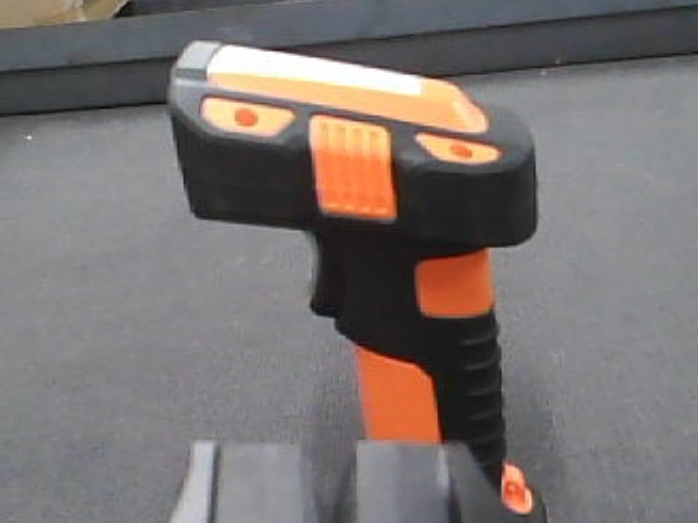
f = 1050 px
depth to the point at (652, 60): 86.8 centimetres.
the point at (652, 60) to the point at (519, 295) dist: 40.8 centimetres.
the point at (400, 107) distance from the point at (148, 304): 32.9 centimetres.
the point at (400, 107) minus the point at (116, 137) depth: -57.2 centimetres.
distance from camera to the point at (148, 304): 58.3 centimetres.
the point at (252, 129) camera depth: 27.0 centimetres.
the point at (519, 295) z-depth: 54.2 centimetres.
